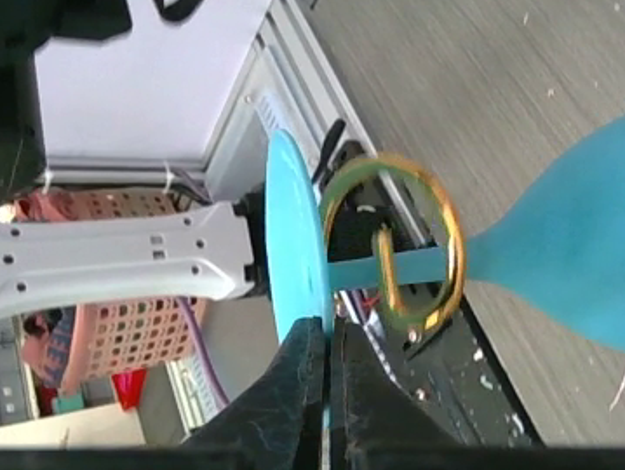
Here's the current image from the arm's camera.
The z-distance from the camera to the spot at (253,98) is 0.787 m.
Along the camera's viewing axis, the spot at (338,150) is 0.632 m out.
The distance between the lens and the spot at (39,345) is 0.875 m.
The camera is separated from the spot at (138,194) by 0.851 m.
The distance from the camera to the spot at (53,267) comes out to 0.427 m.
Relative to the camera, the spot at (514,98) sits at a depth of 0.472 m.
